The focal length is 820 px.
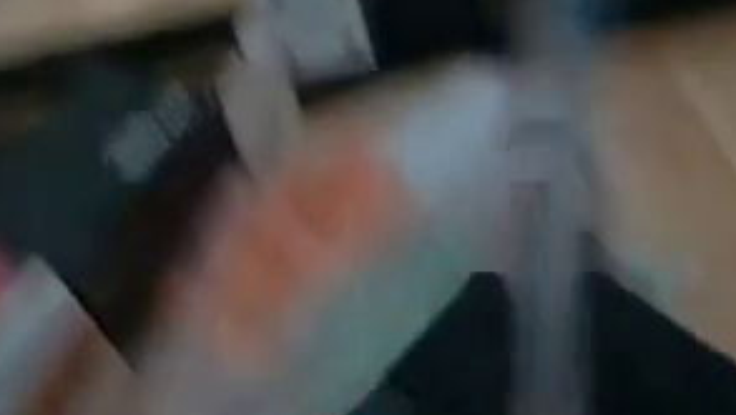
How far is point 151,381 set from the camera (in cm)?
27.9

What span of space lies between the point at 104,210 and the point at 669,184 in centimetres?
23.2

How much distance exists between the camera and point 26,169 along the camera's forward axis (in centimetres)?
32.1

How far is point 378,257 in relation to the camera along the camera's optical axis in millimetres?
268

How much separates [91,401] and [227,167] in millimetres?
96

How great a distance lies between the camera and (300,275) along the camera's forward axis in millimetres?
274

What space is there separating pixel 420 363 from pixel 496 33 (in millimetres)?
351

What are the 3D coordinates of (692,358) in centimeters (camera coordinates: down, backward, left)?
(1.5, -7.8, -3.2)

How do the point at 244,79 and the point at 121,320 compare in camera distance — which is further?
the point at 244,79

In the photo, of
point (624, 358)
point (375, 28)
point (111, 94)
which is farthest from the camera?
point (375, 28)

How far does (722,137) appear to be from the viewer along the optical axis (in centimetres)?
36.1

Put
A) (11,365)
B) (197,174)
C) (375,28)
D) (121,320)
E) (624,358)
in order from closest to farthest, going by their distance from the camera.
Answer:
(624,358) → (11,365) → (121,320) → (197,174) → (375,28)

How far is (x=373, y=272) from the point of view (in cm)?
26.6

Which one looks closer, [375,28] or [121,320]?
[121,320]

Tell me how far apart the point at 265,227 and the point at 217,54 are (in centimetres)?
18.2

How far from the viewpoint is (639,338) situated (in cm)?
8.3

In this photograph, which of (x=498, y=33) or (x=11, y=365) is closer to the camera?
(x=11, y=365)

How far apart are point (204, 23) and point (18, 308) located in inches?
8.75

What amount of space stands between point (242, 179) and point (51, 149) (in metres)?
0.07

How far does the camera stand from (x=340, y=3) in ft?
1.43

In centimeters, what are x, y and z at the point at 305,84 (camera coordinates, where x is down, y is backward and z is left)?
(-6.2, -41.4, 3.0)

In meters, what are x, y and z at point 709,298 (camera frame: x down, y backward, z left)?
(0.036, -0.312, -0.137)

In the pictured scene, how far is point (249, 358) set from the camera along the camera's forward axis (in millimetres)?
264
